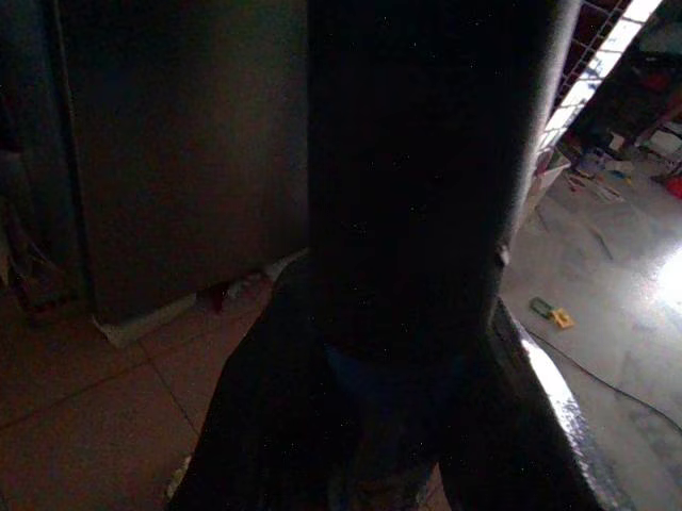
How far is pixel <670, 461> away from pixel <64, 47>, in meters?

About 1.537m, straight-line.

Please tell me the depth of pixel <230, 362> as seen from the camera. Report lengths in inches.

2.7in.

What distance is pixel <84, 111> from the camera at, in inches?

That's 21.7in.

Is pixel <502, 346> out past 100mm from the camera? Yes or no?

No

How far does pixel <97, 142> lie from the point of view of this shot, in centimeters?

It's roughly 58.8cm from the lens.

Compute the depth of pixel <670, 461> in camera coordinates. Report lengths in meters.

The camera is 1.111m from pixel <670, 461>.

